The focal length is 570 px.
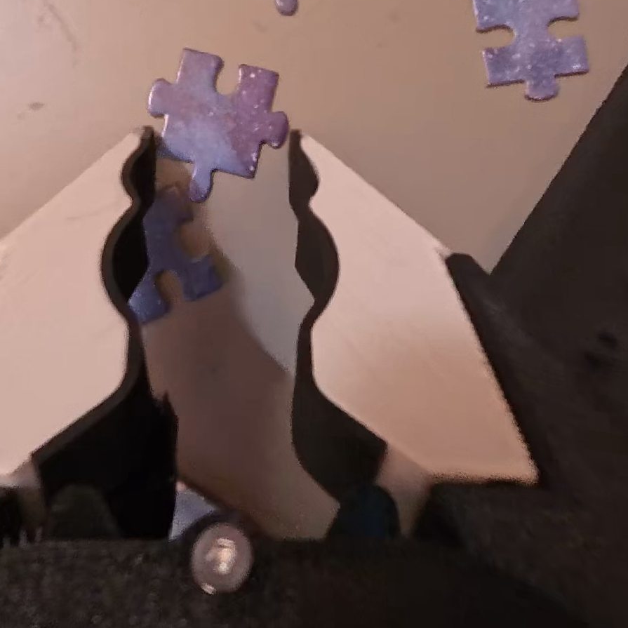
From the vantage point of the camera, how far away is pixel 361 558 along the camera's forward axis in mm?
59

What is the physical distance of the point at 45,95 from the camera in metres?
0.135

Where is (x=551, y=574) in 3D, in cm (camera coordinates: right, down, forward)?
(2.1, 2.3, 6.5)

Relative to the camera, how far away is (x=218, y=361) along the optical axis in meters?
0.156

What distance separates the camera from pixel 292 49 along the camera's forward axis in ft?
0.485

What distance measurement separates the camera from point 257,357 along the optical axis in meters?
0.158

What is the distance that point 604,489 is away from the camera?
0.072 metres

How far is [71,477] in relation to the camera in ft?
0.223

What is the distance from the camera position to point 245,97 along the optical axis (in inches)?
5.72

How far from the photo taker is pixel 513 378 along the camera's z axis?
8.1 cm
